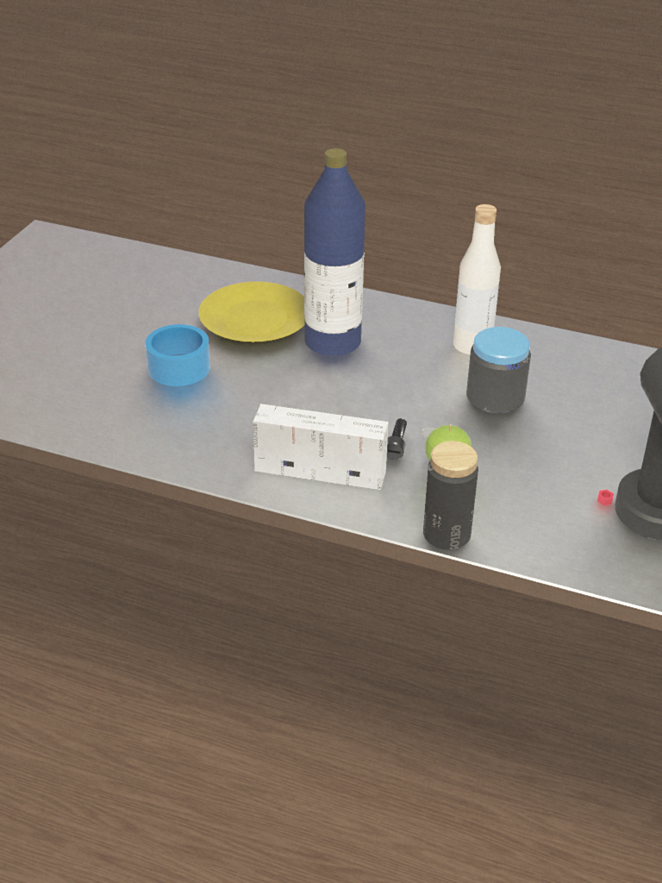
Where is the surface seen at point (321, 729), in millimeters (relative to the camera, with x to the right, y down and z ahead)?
(-19, 547, 2326)

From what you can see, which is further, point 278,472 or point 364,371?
point 364,371

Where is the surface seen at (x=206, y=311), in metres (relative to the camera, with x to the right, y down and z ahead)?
(-0.197, -0.205, 1.940)

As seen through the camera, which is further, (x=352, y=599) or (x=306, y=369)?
(x=352, y=599)

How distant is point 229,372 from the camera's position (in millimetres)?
1834

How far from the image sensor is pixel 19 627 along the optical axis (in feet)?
8.28

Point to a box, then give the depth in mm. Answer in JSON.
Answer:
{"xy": [320, 446], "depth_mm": 1600}

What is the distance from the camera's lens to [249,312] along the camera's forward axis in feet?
6.42

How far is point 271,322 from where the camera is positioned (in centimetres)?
193.6

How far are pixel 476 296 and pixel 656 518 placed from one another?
0.46 meters

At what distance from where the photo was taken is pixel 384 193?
407.0cm

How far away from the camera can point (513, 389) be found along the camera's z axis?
1732mm

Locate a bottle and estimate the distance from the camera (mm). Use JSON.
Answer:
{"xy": [477, 282], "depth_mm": 1800}

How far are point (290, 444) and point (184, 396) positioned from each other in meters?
0.25

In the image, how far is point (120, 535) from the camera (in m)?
2.74

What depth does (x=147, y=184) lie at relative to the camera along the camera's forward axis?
13.464ft

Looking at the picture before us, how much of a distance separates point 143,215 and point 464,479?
8.842 feet

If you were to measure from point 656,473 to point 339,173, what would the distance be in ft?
1.98

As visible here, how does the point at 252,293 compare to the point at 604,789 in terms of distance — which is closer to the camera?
the point at 252,293
